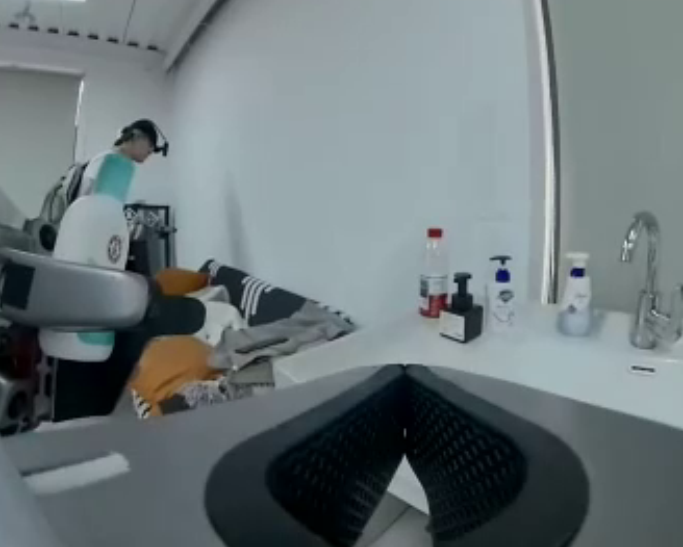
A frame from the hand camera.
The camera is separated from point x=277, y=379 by 535 millimetres.
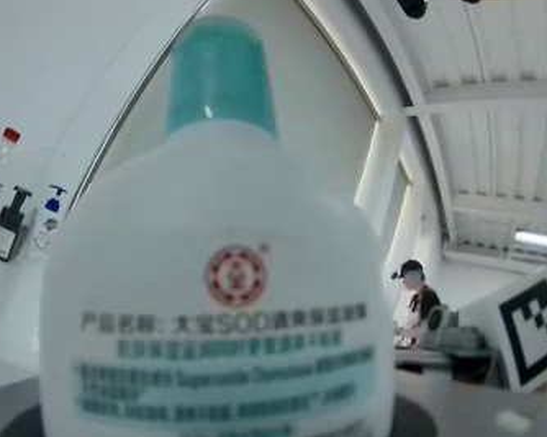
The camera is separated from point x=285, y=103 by 1279 millimetres.
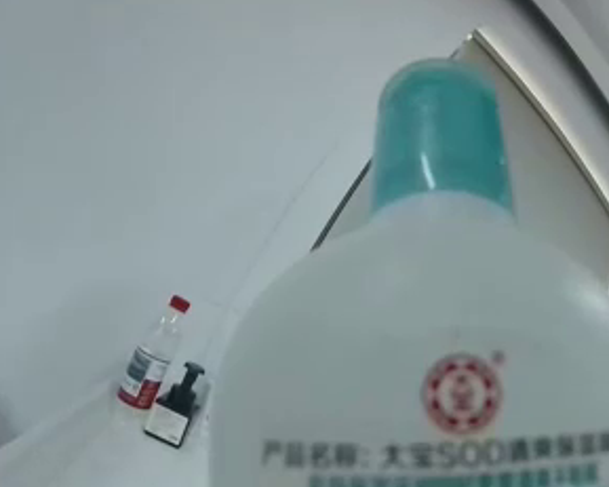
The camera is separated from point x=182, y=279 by 744 millimetres.
